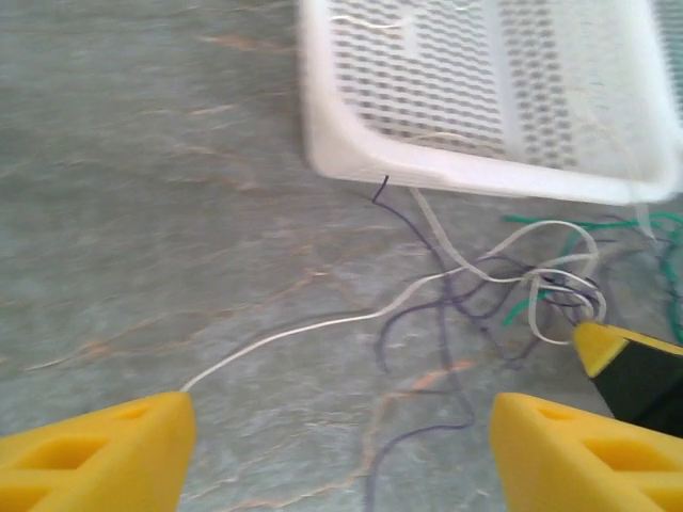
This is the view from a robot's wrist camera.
Q: Which is nearer in depth, the spot at (24, 300) or the spot at (336, 102)?
A: the spot at (336, 102)
Q: hey which is further back, the spot at (454, 182) or the spot at (273, 476)
A: the spot at (273, 476)
Q: From the spot at (336, 102), how far is the spot at (320, 440)? [cm]
A: 18.5cm
Q: Camera-to-spot at (319, 266) range? [cm]
A: 26.8cm
Q: Camera-to-spot at (320, 440) range? [cm]
A: 24.4cm
Q: Say the depth of the spot at (628, 365). [cm]
A: 26.4cm
